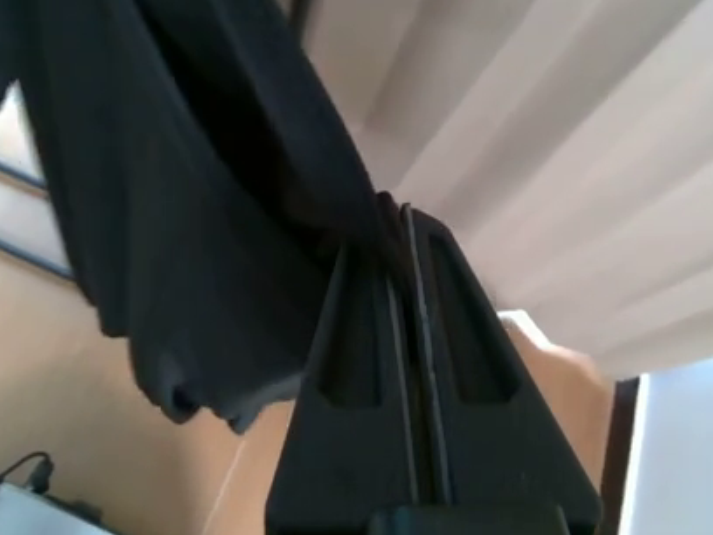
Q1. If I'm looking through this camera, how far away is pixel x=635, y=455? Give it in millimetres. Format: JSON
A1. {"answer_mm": 1261}

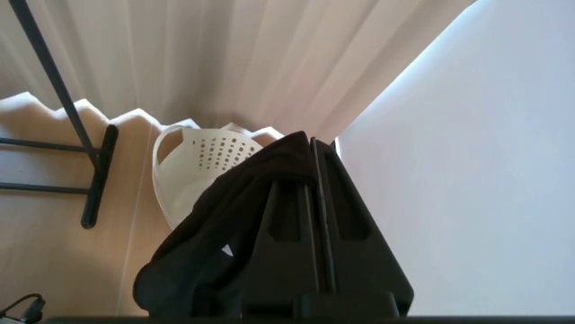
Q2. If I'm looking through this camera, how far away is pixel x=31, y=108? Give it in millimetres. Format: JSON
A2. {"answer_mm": 1042}

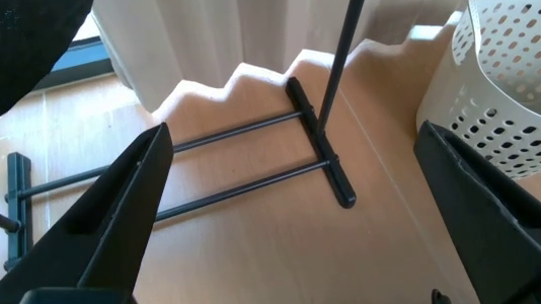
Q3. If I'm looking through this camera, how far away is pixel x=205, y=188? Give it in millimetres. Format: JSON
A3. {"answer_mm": 831}

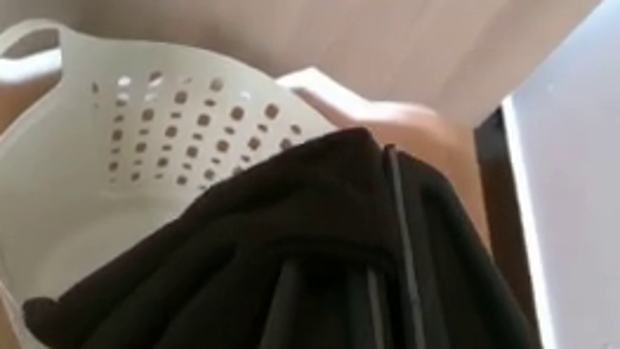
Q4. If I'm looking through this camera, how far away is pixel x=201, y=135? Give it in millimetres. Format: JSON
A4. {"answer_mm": 970}

